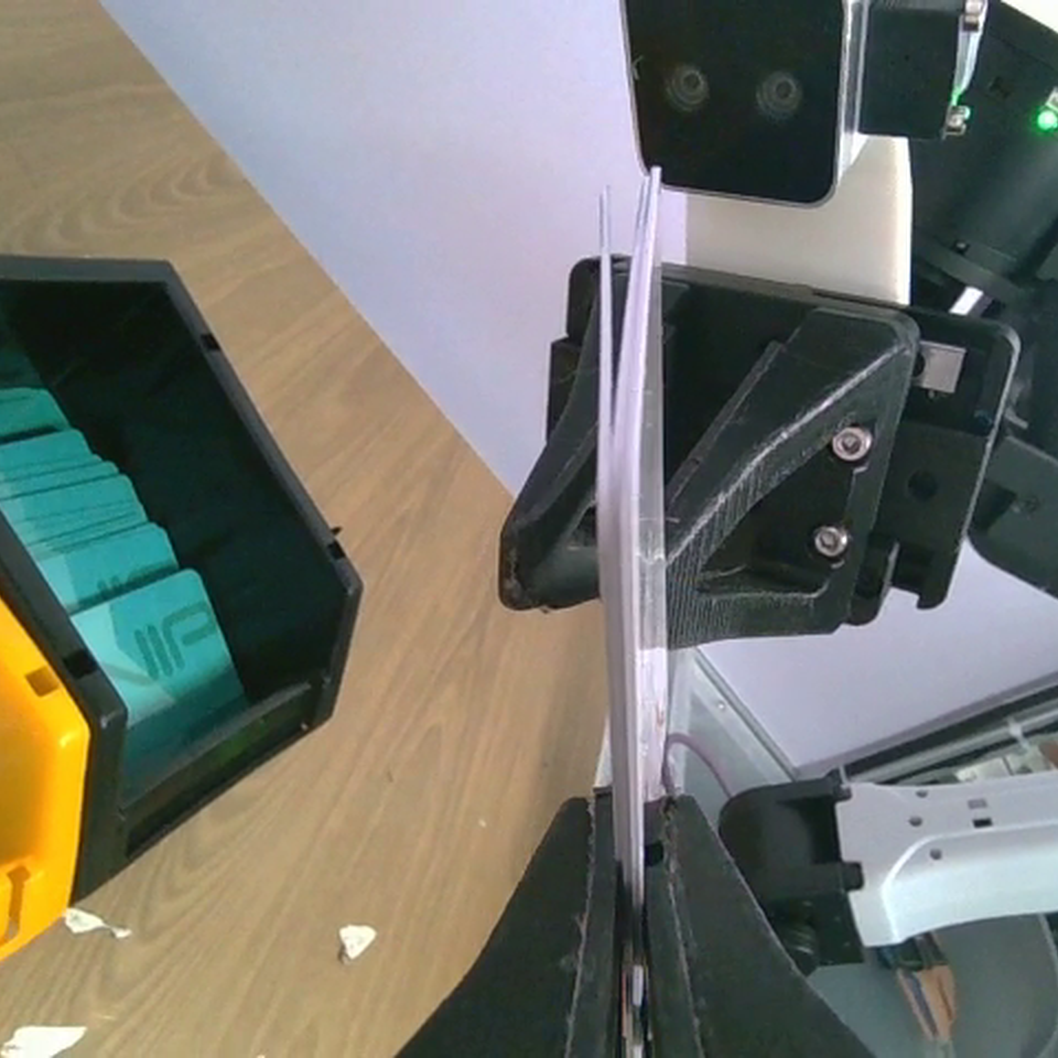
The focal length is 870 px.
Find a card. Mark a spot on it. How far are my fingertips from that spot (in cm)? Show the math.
Where the fingertips would meet: pixel (634, 848), depth ≈ 9.5 cm
Card: pixel (98, 571), depth ≈ 30.4 cm
Forward = object depth - fingertip depth = 30.4 - 9.5 = 20.9 cm
Right of the fingertips ≈ -18.8 cm
Down from the fingertips ≈ -2.2 cm
Distance = √(forward² + right² + down²) = √(20.9² + (-18.8)² + (-2.2)²) = 28.2 cm
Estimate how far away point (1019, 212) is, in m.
0.220
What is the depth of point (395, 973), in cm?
35.8
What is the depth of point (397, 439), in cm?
53.1
